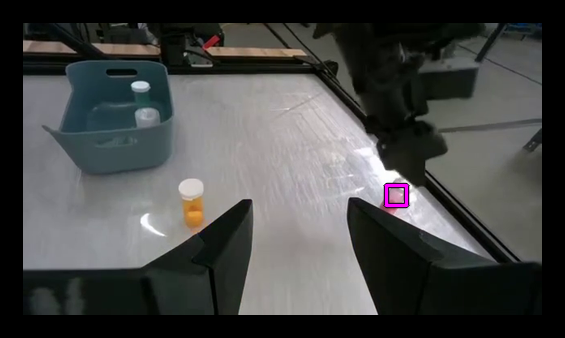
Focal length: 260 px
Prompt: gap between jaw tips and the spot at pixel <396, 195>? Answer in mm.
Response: 283 mm in a straight line.

